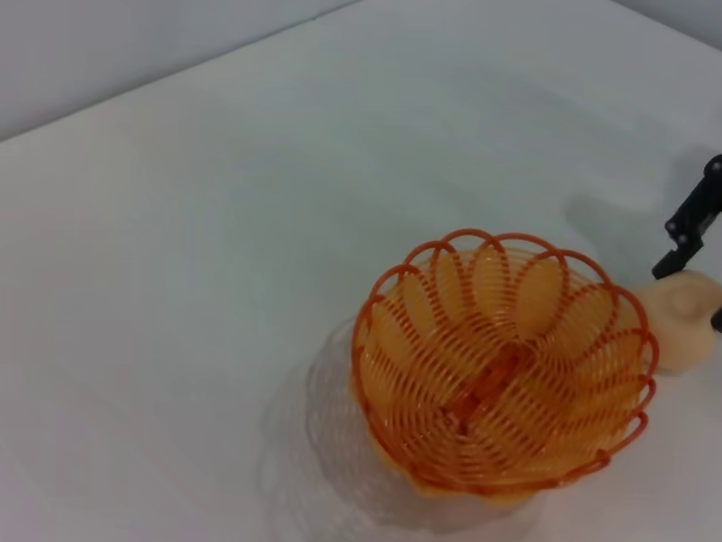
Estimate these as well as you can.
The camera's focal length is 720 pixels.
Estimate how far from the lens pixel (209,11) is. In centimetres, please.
It's roughly 56.4 centimetres from the lens.
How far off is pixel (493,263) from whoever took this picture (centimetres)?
Close to 43.0 centimetres.
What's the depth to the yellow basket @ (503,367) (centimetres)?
I'd estimate 40.0 centimetres.
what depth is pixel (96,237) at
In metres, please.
Pixel (96,237) sits about 0.447 metres away.
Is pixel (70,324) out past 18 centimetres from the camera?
Yes.
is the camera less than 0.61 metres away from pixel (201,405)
Yes.
